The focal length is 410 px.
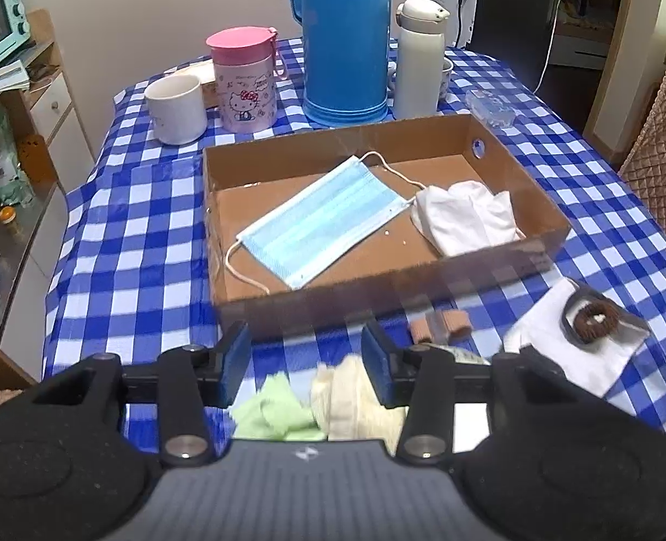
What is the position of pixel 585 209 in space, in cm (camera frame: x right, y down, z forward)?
(33.8, -7.2, 46.4)

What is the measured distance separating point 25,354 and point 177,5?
1.050 metres

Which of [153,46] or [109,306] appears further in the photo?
[153,46]

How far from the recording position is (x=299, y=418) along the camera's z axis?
26.8 centimetres

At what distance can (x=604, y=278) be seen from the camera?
38.8 cm

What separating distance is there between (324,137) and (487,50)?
0.794 meters

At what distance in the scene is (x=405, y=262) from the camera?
40.2 cm

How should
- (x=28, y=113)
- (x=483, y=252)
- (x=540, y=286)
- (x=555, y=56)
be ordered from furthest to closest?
(x=555, y=56), (x=28, y=113), (x=540, y=286), (x=483, y=252)

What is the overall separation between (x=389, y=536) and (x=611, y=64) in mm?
2420

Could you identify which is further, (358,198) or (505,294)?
(358,198)

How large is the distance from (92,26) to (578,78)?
337.2cm

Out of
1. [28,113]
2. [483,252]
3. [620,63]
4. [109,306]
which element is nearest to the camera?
[483,252]

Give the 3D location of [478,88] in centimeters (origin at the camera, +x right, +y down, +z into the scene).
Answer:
(27.5, -33.0, 66.5)

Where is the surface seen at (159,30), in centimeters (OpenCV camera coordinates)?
(-52.7, -72.5, 100.2)

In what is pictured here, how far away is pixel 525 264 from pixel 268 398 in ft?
0.882

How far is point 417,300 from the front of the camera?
0.359 metres

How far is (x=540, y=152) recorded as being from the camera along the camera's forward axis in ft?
1.783

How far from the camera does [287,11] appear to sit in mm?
1054

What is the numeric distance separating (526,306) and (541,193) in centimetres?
11.8

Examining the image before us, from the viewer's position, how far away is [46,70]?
0.915 metres

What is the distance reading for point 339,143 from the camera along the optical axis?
1.513 feet

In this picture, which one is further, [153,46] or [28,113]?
[153,46]

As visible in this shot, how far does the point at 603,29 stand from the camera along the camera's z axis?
251.7 centimetres
